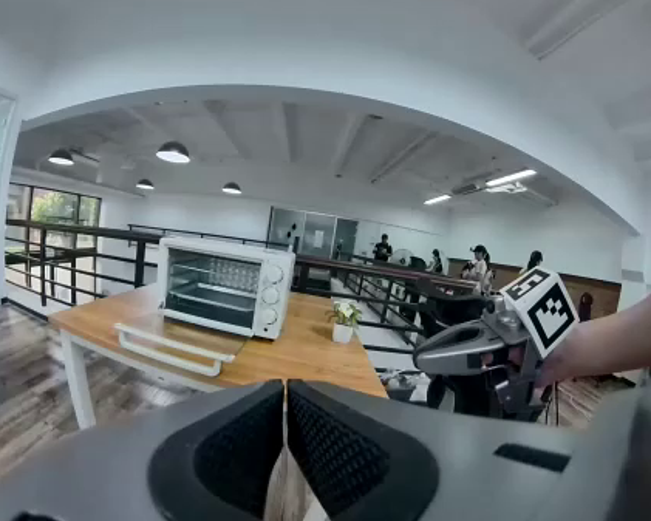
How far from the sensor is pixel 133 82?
1.282 metres

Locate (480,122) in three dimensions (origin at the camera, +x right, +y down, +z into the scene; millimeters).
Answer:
(1258, -1072, 1601)

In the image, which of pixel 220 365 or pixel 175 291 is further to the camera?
pixel 175 291

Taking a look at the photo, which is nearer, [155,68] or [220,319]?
[220,319]

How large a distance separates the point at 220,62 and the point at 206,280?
168.8cm

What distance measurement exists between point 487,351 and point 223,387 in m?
0.499

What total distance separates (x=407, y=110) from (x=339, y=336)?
1.682 metres

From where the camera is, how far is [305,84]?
144.9 cm

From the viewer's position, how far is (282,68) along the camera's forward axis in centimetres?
141.0

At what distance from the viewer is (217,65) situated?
1.349m

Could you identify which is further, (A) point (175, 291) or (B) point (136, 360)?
(A) point (175, 291)

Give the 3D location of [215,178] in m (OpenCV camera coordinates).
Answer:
(-2.760, -2.157, 5.395)

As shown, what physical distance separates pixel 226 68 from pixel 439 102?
63.54 inches

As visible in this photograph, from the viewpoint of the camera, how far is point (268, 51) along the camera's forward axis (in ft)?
4.492

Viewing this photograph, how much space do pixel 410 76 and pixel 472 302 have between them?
5.577ft

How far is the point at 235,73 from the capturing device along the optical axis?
1.379 metres

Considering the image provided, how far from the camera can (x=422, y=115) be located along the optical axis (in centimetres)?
159.3

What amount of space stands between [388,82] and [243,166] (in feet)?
15.960

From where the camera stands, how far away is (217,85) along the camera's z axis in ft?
4.569

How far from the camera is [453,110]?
157.3 cm

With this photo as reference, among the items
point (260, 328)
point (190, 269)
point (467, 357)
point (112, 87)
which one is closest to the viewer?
point (467, 357)

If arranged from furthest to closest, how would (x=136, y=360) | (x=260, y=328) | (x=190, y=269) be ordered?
(x=190, y=269) → (x=260, y=328) → (x=136, y=360)

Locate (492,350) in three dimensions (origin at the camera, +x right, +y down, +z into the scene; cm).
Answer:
(18.8, 9.6, 23.1)
